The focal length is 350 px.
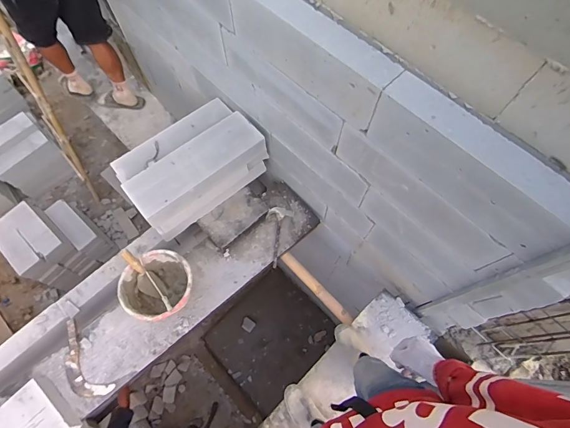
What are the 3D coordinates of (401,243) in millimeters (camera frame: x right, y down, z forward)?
(431, 109, 1278)

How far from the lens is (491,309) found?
1.12 meters

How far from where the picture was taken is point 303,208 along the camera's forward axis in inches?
66.12

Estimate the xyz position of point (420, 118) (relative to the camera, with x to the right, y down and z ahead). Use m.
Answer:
(0.320, -0.227, 0.821)

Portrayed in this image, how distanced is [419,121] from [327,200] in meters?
0.73

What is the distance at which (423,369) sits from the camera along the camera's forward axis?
66.8 cm

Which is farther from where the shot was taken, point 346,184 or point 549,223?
point 346,184

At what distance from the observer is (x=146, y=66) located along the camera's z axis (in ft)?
7.30

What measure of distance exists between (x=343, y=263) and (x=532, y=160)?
122.0 centimetres

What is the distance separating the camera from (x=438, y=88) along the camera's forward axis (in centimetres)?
88.7

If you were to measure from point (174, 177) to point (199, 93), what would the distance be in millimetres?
644

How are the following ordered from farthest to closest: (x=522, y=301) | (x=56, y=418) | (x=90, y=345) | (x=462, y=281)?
(x=90, y=345) > (x=56, y=418) > (x=462, y=281) > (x=522, y=301)

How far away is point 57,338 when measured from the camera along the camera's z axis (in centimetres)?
152.6

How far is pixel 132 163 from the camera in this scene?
4.960 ft

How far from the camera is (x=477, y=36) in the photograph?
0.73m

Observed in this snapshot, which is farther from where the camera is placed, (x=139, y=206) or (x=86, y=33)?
(x=86, y=33)

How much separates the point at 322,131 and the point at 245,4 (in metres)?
0.45

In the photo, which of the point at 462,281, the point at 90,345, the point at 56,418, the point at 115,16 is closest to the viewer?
the point at 462,281

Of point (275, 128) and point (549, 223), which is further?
point (275, 128)

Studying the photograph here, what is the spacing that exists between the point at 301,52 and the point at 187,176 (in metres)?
0.68

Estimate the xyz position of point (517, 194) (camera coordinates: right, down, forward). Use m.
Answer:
(0.501, -0.041, 0.745)

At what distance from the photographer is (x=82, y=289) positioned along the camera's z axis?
1.59 meters

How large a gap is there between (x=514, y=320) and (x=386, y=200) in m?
0.66
